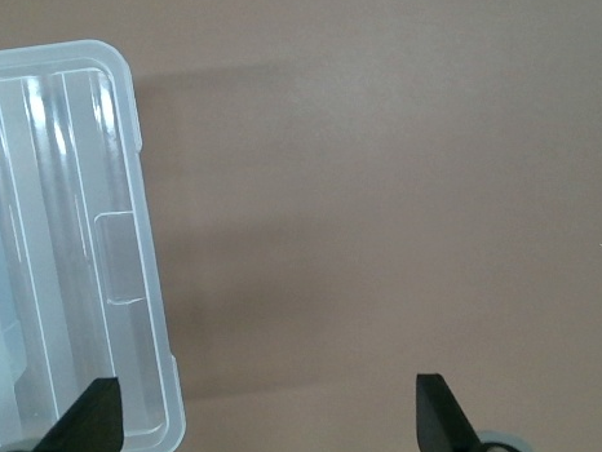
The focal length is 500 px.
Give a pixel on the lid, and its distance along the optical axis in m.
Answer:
(17,278), 0.635 m

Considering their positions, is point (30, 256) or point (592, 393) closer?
point (30, 256)

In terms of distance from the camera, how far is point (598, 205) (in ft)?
2.104

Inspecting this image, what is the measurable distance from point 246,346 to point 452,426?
0.569m

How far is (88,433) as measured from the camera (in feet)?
0.422

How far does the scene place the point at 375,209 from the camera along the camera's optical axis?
2.101 ft

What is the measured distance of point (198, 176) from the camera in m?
0.631

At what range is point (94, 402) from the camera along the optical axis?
134 millimetres

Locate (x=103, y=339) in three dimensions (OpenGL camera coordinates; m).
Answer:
(-0.252, -0.144, -0.646)

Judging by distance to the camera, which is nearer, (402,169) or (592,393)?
(402,169)

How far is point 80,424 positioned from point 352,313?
21.81 inches

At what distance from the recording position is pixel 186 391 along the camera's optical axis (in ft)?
2.218

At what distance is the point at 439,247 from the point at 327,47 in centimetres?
29.2

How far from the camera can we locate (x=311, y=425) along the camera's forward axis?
26.97 inches

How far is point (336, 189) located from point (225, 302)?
0.206 metres

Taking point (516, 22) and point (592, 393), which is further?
point (592, 393)

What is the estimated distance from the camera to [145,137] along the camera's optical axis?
0.622m

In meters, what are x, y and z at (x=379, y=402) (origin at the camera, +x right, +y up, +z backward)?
(0.105, -0.236, -0.681)
